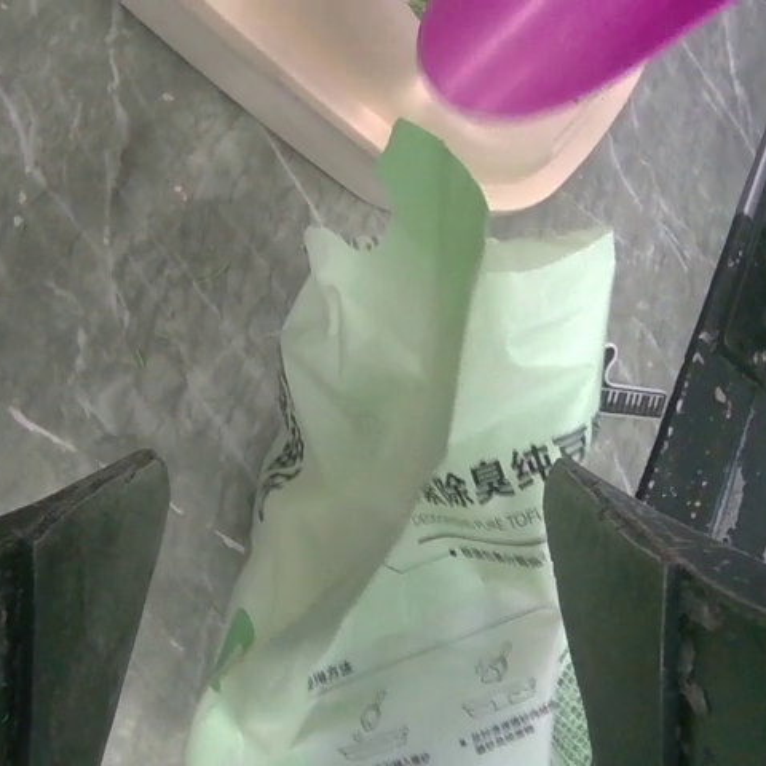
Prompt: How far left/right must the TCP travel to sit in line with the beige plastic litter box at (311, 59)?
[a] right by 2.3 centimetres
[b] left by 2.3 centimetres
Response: [b] left by 2.3 centimetres

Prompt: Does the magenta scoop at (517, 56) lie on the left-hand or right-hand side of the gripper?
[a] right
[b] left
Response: [a] right

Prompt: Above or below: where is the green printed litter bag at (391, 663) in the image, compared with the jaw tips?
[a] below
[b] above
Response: [a] below

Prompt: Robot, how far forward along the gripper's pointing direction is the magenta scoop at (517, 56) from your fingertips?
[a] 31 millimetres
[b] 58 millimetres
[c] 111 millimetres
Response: [c] 111 millimetres

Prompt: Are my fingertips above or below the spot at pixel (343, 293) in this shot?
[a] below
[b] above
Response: [a] below

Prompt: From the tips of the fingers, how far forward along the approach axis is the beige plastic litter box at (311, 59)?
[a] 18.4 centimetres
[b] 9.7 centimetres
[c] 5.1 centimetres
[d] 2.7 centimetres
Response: [a] 18.4 centimetres

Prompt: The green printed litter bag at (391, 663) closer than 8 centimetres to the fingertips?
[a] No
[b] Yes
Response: [a] No

